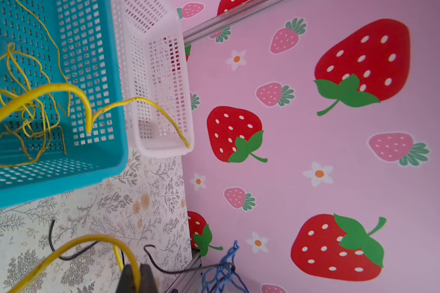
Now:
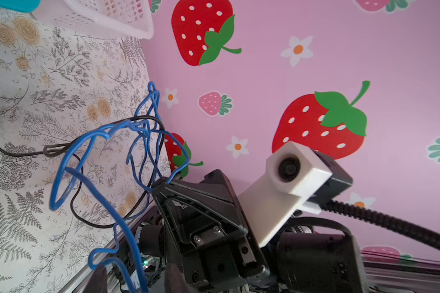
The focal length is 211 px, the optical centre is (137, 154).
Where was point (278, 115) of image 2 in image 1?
[298, 225]
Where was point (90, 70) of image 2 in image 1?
[139, 171]
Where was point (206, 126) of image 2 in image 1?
[229, 215]
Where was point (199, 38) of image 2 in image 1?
[230, 140]
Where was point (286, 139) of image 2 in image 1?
[304, 249]
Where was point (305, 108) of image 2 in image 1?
[325, 226]
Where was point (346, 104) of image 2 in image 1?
[364, 233]
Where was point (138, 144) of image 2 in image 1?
[167, 229]
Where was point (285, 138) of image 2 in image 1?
[304, 247]
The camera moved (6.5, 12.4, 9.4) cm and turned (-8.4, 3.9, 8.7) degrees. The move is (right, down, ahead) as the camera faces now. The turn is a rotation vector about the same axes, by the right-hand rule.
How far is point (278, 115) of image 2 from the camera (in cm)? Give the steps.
Match in image 1: (298, 225)
Lens distortion: small, but non-square pixels can throw off triangulation
Depth ≈ 54.8 cm
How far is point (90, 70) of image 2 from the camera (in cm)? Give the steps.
Match in image 1: (139, 171)
Lens distortion: small, but non-square pixels can throw off triangulation
Depth ≈ 42.9 cm
